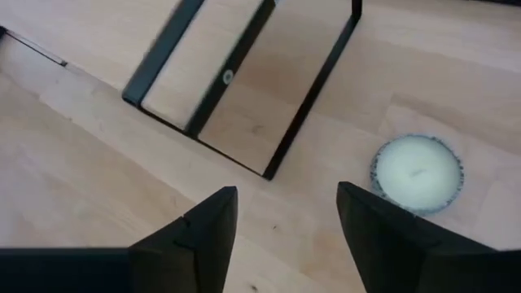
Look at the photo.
fingertips to the white candle at column 417, row 172 (cm): 14
